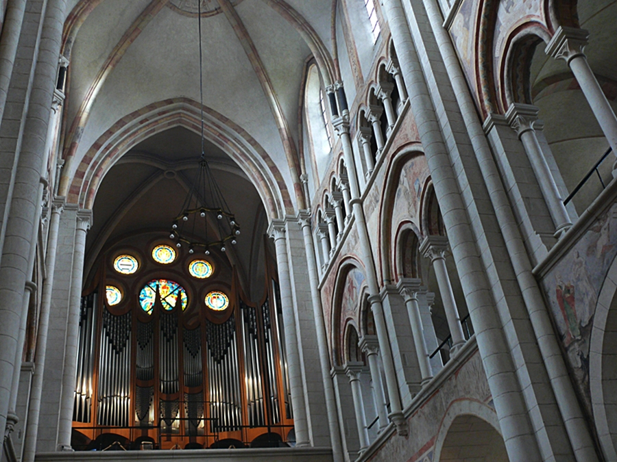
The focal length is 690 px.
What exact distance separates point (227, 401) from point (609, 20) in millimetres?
16732

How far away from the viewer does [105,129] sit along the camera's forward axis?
1959cm

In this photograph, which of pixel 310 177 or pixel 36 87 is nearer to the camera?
pixel 36 87

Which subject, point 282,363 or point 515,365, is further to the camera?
point 282,363

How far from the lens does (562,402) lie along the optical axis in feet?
25.5

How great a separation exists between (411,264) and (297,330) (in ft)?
18.4

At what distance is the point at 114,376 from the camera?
23.0 m

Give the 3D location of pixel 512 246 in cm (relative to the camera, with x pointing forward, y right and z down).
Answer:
(898, 267, 20)

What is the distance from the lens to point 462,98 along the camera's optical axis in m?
10.5

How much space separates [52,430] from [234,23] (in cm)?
1138

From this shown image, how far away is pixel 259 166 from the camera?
67.4 ft

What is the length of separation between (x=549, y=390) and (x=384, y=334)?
505 cm

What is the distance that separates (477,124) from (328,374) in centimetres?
827

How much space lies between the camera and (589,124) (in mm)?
14867

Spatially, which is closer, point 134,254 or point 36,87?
point 36,87

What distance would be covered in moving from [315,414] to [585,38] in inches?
429

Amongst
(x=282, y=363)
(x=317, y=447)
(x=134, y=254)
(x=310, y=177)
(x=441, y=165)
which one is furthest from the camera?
(x=134, y=254)

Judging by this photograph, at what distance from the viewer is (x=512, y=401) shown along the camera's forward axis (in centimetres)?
820

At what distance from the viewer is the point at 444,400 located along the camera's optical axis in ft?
34.7

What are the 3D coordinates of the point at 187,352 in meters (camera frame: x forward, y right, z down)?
(24.98, -4.41, 4.42)

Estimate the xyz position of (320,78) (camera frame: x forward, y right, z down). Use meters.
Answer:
(17.95, 0.31, -4.00)

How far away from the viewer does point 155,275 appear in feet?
89.0

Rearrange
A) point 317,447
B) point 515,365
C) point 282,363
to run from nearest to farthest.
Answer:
point 515,365 < point 317,447 < point 282,363
